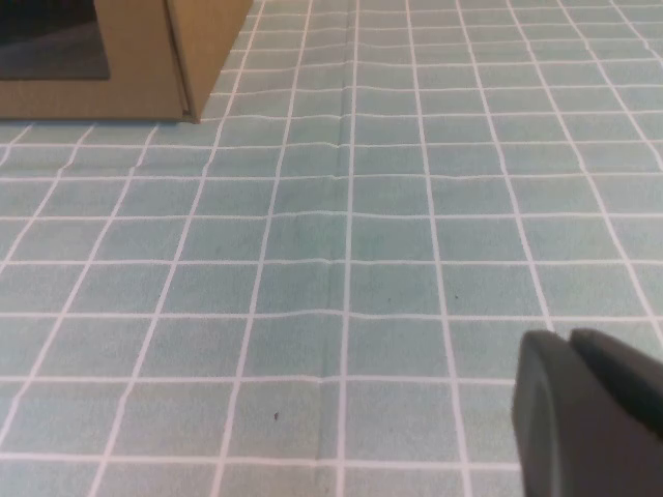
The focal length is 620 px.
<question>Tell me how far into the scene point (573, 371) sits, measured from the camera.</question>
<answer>It's roughly 9.3 centimeters from the lens.</answer>
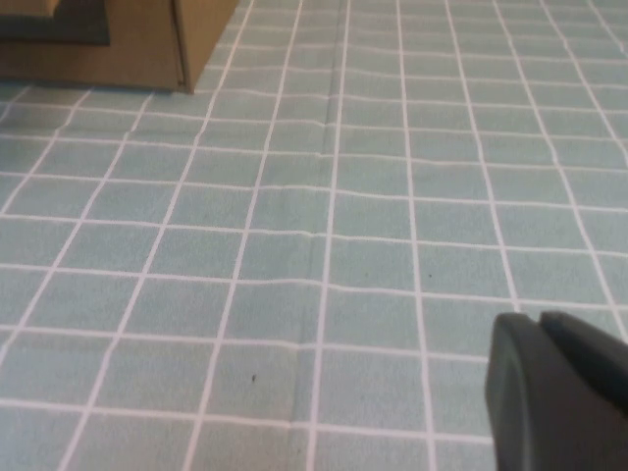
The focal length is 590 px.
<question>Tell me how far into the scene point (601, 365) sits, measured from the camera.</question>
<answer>It's roughly 9.0 centimeters from the lens.</answer>
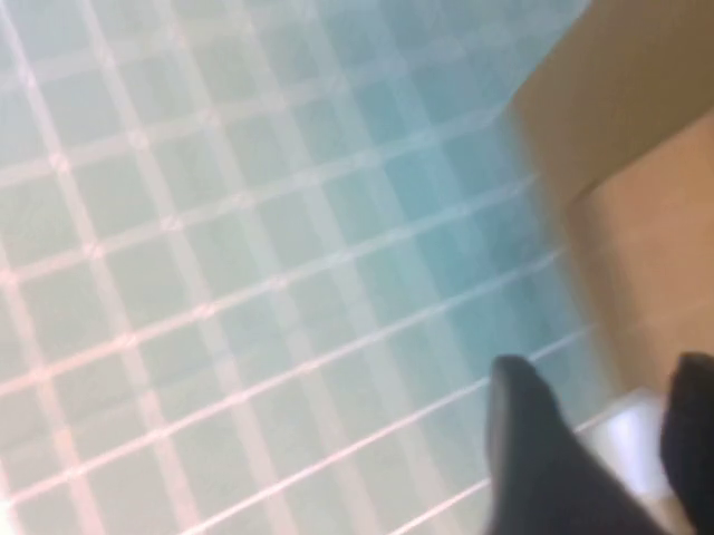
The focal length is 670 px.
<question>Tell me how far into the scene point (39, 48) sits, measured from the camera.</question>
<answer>It's roughly 36.9 centimeters from the lens.</answer>
